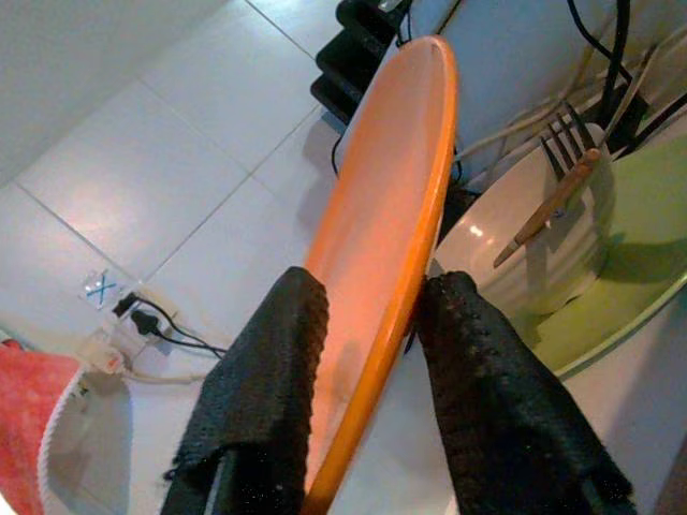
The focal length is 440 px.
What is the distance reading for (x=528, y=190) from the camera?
1.086 feet

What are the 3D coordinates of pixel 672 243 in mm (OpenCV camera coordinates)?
(180, -7, 232)

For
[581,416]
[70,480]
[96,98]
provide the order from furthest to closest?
[96,98], [70,480], [581,416]

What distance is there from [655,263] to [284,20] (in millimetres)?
834

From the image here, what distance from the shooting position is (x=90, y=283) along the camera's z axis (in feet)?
2.30

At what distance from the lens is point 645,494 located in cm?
15.8

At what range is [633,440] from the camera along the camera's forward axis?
0.580ft

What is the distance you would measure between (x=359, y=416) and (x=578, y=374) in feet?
0.67

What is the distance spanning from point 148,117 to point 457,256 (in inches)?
26.02

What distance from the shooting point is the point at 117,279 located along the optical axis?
71.0 cm

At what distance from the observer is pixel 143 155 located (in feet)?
2.49

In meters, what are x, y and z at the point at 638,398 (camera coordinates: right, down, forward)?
(0.130, 0.063, 0.187)

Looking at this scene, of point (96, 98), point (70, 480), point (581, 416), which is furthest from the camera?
point (96, 98)

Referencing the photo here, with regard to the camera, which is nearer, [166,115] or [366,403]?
[366,403]

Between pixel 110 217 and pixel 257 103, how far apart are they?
0.34 meters

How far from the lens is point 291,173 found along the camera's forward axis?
2.644 feet

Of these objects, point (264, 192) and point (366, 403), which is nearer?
point (366, 403)

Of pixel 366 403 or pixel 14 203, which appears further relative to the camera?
pixel 14 203

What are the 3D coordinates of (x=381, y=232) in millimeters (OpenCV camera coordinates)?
(16, -10, 180)

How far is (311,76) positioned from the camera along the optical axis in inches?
33.29

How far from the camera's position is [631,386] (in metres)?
0.19

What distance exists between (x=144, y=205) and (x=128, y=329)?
0.21 metres
